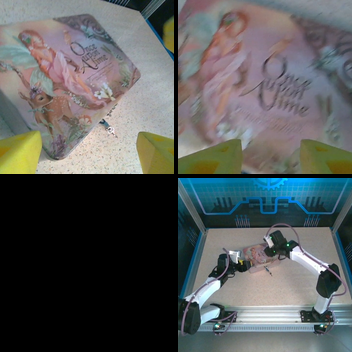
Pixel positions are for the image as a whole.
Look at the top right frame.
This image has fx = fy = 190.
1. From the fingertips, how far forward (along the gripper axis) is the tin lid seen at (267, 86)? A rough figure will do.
Roughly 4 in ahead of the tips.
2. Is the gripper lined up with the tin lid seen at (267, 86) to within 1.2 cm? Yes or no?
No.
